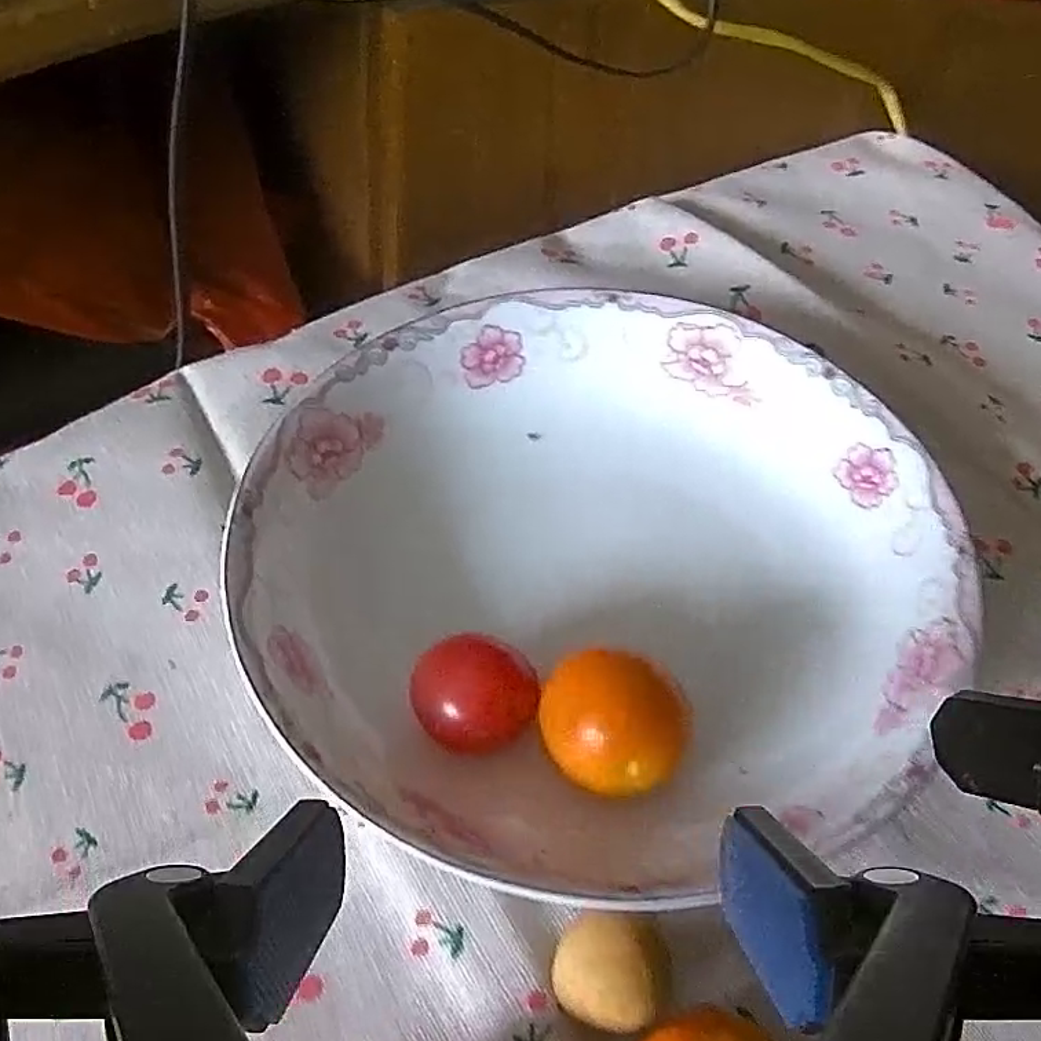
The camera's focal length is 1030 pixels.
Query: How wide does the red tomato measure, in inches?
Result: 1.0
Query: Estimate depth: the red tomato. Measure in inches.
Result: 8.4
Query: Estimate the real-world distance between the white flowered plate @ column 559, row 471 and the red tomato @ column 475, row 694. Measure in inches.
Result: 3.5
